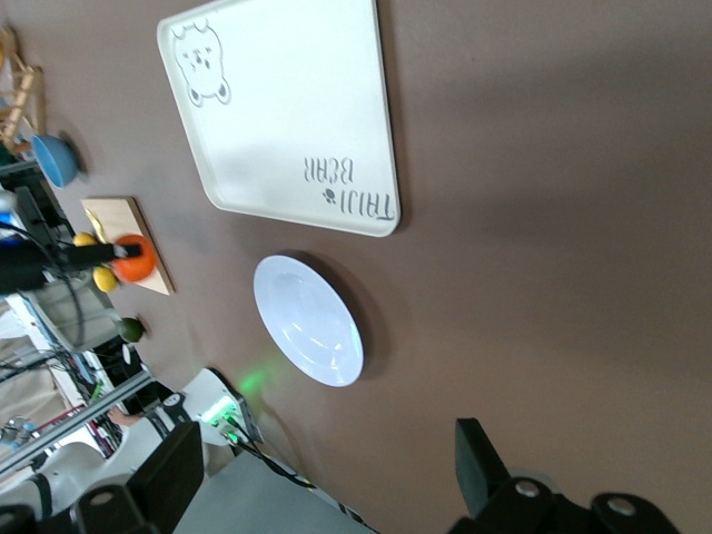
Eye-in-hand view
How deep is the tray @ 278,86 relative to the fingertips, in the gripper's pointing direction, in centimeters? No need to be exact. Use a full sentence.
The axial distance from the jaws to the tray @ 278,86 is 36 centimeters.

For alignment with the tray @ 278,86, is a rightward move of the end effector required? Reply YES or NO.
NO

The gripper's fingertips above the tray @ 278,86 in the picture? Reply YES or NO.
NO.

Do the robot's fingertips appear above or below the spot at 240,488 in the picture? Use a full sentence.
In the picture, the robot's fingertips are above the spot at 240,488.

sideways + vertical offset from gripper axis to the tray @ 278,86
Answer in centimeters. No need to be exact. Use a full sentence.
To center the tray @ 278,86 on the tool axis, the gripper moves 8 centimeters to the left and 23 centimeters up.

